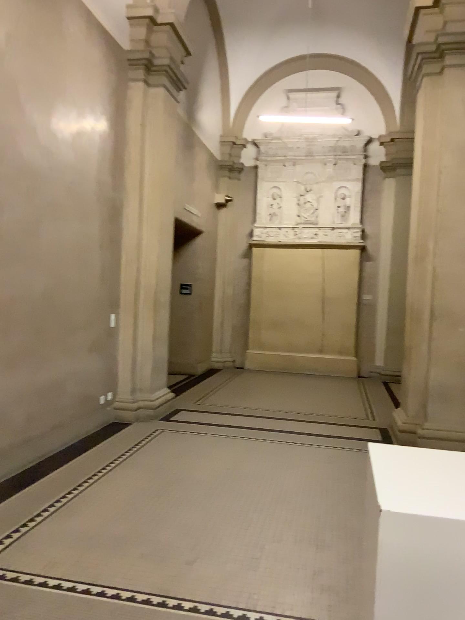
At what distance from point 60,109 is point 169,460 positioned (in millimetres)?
3305

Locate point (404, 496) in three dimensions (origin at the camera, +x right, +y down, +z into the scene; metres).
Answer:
(0.45, 0.50, 1.35)

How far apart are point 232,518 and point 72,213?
3.15 m

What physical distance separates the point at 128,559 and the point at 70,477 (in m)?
1.40

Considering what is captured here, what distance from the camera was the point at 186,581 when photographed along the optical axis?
104 inches

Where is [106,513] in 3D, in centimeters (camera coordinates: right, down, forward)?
(-84, 137, 342)

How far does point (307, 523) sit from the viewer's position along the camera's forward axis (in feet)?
11.0

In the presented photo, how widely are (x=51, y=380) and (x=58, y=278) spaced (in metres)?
0.92

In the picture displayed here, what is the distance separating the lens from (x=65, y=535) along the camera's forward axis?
10.2ft

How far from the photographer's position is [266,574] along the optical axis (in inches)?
108

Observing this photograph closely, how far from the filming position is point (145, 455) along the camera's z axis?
4633 millimetres

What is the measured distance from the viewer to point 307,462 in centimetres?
459

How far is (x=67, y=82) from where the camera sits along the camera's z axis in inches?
189

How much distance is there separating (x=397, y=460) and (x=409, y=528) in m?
0.40

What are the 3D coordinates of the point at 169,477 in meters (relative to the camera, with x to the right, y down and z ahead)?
(-0.51, 1.35, 4.12)

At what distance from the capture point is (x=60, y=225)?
468 cm

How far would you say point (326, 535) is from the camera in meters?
3.21
